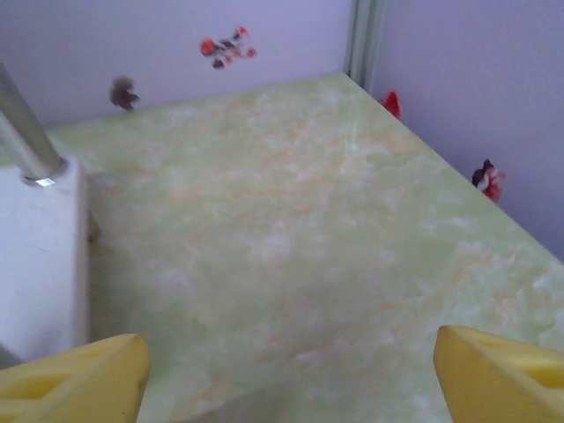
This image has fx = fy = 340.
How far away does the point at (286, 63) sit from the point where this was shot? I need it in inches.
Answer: 18 inches
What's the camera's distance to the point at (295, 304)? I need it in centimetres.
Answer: 24 centimetres
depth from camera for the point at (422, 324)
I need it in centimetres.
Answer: 23 centimetres
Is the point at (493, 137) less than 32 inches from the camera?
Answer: yes
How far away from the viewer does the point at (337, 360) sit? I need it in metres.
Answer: 0.21 metres
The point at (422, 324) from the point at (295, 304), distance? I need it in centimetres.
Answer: 9 centimetres
